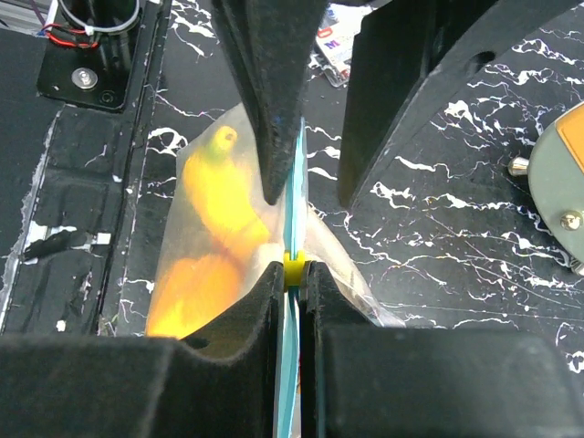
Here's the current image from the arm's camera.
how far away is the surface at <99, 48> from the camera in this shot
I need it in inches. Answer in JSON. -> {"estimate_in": 14.6}
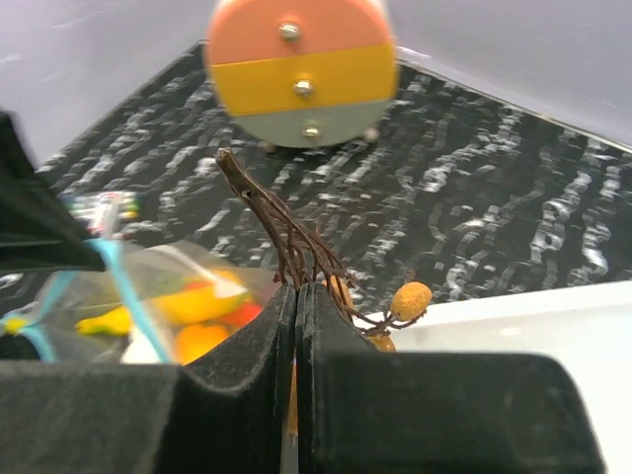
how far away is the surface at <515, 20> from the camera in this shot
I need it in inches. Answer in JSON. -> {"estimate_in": 22.1}
